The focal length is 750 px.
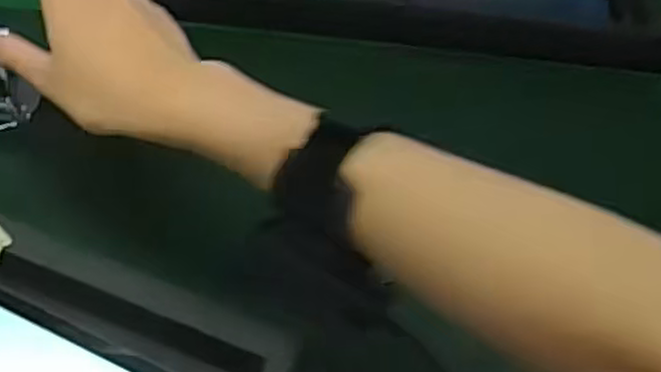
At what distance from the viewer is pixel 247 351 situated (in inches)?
13.70

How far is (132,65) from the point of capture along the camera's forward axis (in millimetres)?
353

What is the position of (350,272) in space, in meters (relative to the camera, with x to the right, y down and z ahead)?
(0.007, 0.041, 0.363)

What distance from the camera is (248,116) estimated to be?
12.77 inches

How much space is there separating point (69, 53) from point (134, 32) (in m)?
0.034

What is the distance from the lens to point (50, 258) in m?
0.366

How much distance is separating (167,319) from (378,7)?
329 mm

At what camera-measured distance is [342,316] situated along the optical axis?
366 millimetres

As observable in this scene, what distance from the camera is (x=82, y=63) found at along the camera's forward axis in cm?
35.4

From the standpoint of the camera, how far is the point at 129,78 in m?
0.352

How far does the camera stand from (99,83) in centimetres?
35.3

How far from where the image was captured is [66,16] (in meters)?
0.357

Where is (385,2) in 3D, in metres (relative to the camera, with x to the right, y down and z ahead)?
(0.037, -0.140, 0.585)

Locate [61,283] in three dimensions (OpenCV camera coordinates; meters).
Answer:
(-0.136, 0.049, 0.360)
